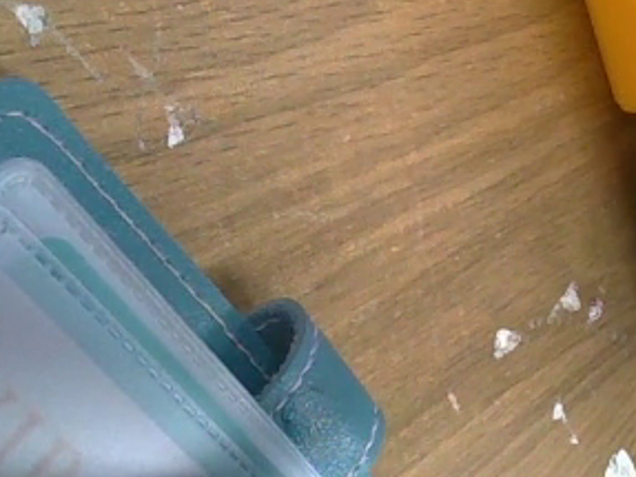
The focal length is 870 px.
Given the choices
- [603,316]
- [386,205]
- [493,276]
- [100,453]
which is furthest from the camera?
[603,316]

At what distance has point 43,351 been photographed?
0.083 metres

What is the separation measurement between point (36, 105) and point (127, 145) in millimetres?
13

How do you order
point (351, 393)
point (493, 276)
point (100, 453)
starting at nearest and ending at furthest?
point (100, 453)
point (351, 393)
point (493, 276)

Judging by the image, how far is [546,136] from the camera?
0.173 meters

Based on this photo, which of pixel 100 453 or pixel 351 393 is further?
pixel 351 393

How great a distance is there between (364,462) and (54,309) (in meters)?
0.050

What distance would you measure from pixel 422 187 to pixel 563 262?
0.049 metres

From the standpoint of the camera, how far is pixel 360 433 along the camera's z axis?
11.5 centimetres

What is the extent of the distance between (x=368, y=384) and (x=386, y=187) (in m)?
0.032

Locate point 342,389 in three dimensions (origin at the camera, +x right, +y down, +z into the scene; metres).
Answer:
(0.003, 0.020, 0.114)

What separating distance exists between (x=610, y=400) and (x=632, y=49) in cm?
7.9

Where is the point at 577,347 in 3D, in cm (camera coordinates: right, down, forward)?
(5.6, 2.3, 18.3)

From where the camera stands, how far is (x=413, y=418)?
14.5cm

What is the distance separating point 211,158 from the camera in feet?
0.382

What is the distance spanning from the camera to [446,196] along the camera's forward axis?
0.494ft

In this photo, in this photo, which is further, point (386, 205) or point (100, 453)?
point (386, 205)

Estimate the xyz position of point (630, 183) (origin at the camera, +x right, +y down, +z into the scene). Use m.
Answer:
(0.074, -0.013, 0.199)

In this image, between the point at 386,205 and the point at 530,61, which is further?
the point at 530,61

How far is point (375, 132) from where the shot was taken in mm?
138

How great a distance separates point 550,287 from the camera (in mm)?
174

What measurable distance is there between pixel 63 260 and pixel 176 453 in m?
0.024

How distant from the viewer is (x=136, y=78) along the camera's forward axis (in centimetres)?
10.9
